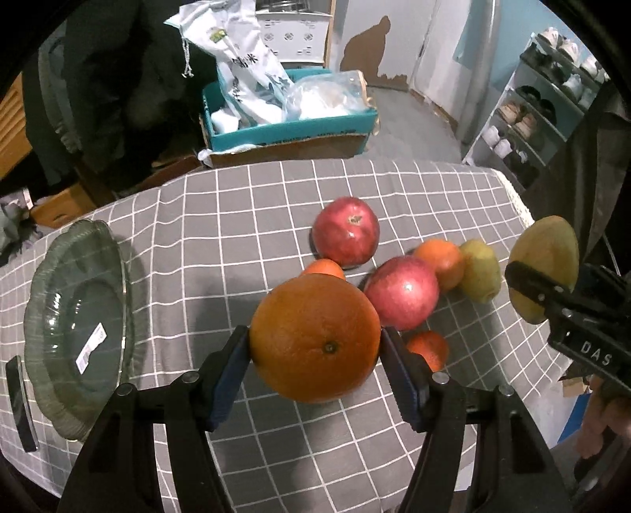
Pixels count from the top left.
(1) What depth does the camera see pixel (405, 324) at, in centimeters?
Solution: roughly 19.5 centimeters
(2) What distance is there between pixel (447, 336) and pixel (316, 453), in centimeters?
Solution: roughly 18.5 centimeters
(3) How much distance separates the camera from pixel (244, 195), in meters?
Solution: roughly 0.268 meters
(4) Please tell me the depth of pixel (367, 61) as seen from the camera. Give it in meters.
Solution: roughly 1.148 meters
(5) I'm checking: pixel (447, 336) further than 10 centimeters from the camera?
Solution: yep
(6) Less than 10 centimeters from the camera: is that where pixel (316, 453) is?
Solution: nope
